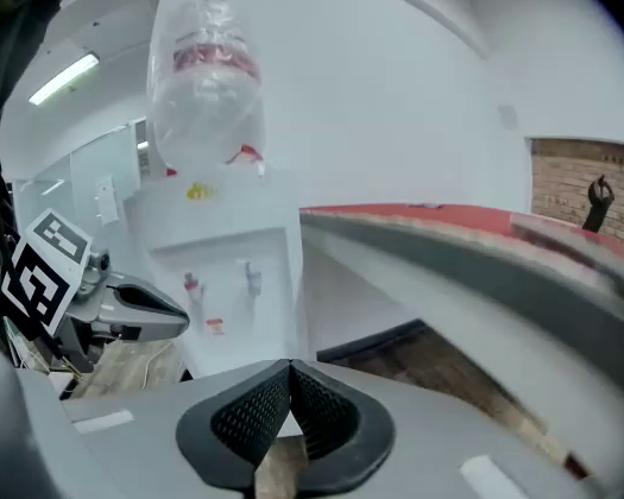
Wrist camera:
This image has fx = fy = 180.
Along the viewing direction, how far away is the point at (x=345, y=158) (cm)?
61.2cm
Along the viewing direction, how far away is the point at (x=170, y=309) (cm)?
16.9cm
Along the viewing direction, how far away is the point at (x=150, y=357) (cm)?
69.8cm
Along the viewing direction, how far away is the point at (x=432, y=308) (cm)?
11.9cm
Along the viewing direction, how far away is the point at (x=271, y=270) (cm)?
33.2cm
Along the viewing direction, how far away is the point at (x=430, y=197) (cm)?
78.0cm
